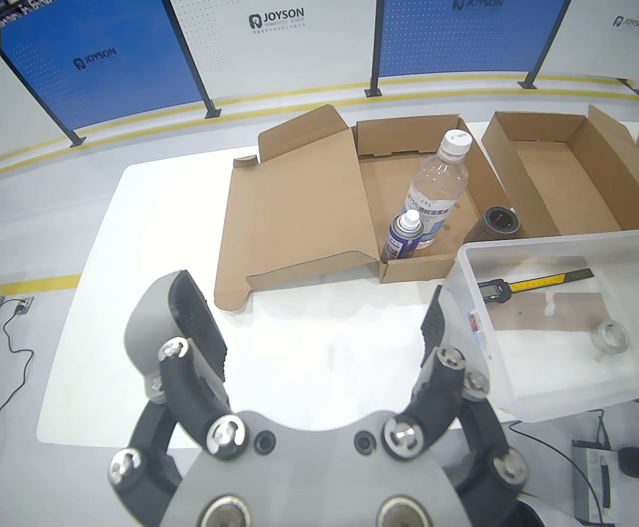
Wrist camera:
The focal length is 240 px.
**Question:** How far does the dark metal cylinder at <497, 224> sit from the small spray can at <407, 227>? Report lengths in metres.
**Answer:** 0.164 metres

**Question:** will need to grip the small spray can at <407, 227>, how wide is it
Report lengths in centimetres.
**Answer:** 4.0 centimetres

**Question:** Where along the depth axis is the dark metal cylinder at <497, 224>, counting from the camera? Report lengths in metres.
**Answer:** 0.349 metres

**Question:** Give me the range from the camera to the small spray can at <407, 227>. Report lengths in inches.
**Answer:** 12.0 inches

